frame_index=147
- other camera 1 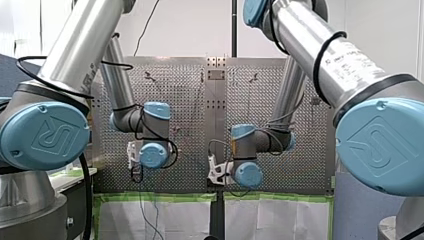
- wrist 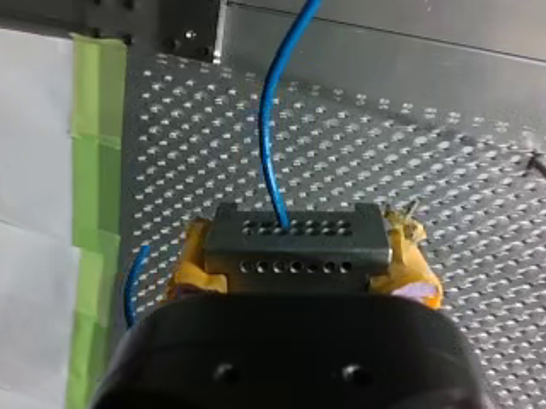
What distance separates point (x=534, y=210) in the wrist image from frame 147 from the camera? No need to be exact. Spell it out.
forty-four centimetres
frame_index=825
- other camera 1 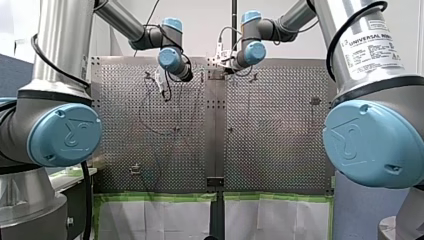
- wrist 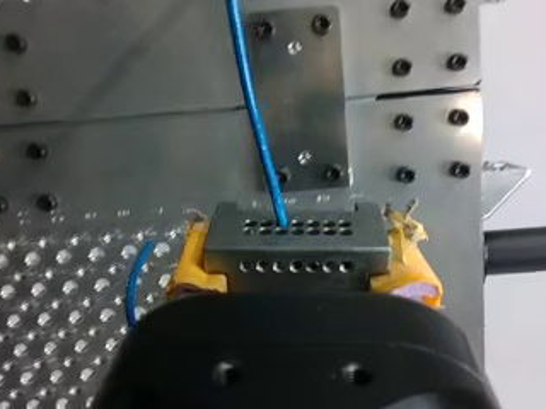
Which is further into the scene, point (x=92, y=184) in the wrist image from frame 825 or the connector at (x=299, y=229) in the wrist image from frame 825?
point (x=92, y=184) in the wrist image from frame 825
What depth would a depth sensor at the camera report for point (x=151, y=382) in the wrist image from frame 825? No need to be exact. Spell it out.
seven centimetres
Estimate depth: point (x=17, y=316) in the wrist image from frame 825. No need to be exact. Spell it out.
thirty-three centimetres
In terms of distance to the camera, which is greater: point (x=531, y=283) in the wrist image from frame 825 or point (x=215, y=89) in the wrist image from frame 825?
point (x=531, y=283) in the wrist image from frame 825
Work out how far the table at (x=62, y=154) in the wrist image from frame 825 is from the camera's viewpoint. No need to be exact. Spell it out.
thirty-one centimetres
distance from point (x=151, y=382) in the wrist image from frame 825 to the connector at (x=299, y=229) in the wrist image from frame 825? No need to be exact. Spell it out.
six centimetres
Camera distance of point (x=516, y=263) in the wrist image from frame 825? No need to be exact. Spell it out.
thirty-four centimetres
